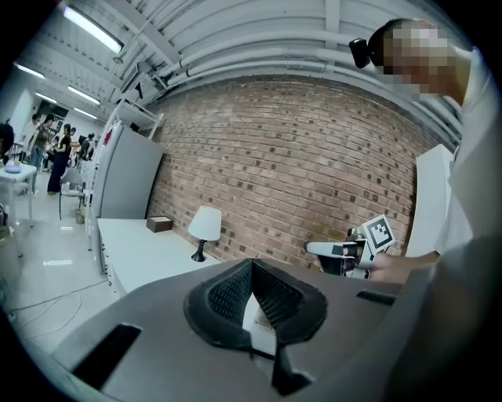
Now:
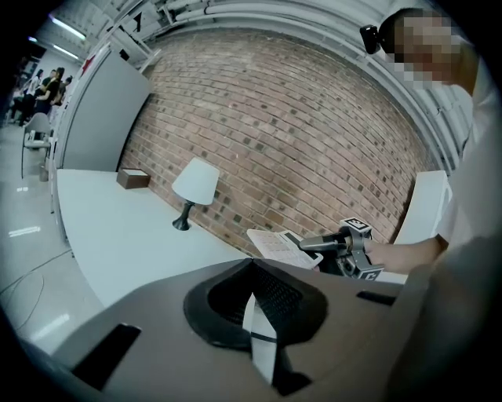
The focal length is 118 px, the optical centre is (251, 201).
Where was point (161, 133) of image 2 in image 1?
[177, 186]
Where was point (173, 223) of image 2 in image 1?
[192, 257]
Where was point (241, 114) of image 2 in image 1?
[232, 163]
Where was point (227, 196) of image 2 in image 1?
[231, 231]
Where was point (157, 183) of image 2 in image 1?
[178, 226]
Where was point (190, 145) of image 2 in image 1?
[200, 194]
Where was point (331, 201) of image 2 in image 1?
[323, 219]
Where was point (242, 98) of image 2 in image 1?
[231, 149]
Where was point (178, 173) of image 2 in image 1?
[193, 217]
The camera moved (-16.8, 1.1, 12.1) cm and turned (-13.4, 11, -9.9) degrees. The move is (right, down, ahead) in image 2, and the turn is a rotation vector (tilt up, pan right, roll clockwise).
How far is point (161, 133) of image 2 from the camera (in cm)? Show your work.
In image 1: (177, 186)
Lens distortion: too large to triangulate
Estimated depth ≈ 66.9 cm
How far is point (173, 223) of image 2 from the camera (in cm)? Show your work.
In image 1: (192, 257)
Lens distortion: too large to triangulate
Estimated depth ≈ 55.4 cm
